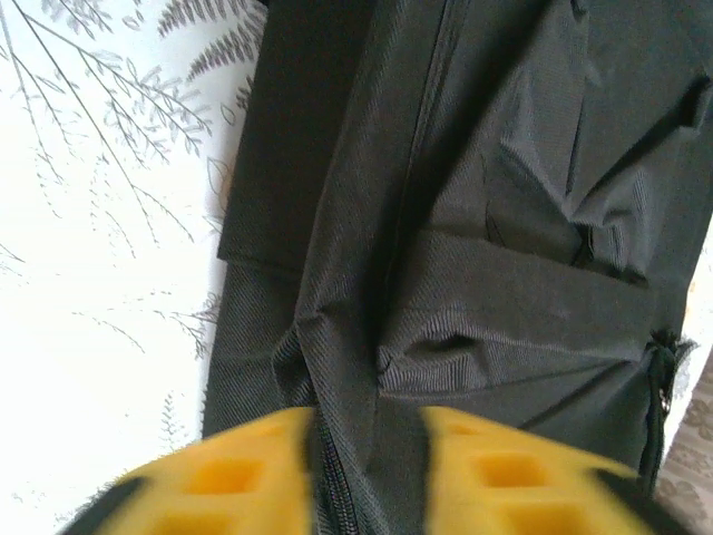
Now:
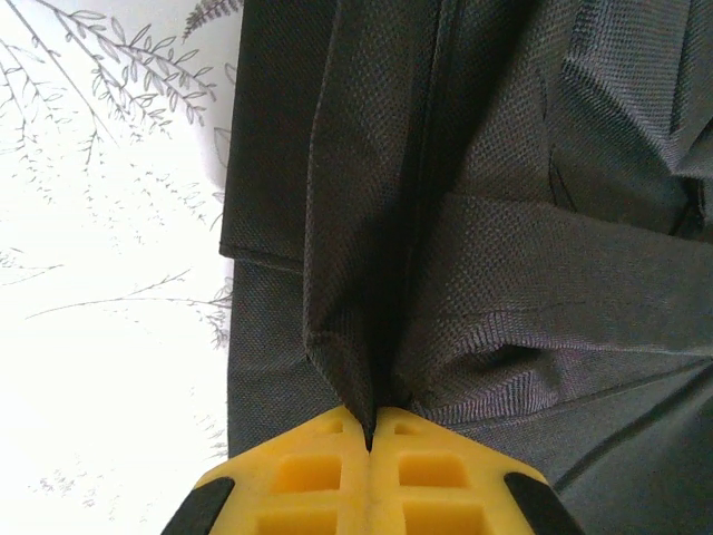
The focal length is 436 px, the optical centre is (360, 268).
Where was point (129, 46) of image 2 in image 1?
[140, 83]
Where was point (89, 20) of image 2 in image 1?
[107, 60]
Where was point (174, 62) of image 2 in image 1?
[177, 100]
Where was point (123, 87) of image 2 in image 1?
[131, 118]
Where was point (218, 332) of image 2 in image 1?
[198, 344]
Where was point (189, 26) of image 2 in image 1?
[193, 70]
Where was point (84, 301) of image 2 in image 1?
[75, 310]
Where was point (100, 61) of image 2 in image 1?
[114, 95]
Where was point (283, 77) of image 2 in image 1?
[286, 121]
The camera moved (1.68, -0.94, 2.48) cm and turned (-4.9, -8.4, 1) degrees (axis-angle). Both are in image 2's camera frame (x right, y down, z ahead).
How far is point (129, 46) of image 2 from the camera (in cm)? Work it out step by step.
Match in image 1: (140, 83)
Lens distortion: small
With the camera's turn undone = (140, 83) rotated by (4.9, 8.4, -1) degrees = (205, 54)
Parallax in x = 205 - 129 = 76 px
Pixels from centre = 205 - 360 = -155 px
Depth = (focal length × move right - pixels from centre × move ahead) / parallax = (436 × 1.68 - (-155) × 2.48) / 76 = (732.48 - (-384.4)) / 76 = 1116.88 / 76 = 14.7 cm
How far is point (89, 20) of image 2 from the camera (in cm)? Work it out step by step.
Match in image 1: (107, 60)
Lens distortion: small
With the camera's turn undone = (107, 60) rotated by (4.9, 8.4, -1) degrees = (174, 33)
Parallax in x = 174 - 89 = 85 px
Pixels from centre = 174 - 360 = -186 px
Depth = (focal length × move right - pixels from centre × move ahead) / parallax = (436 × 1.68 - (-186) × 2.48) / 85 = (732.48 - (-461.28)) / 85 = 1193.76 / 85 = 14.0 cm
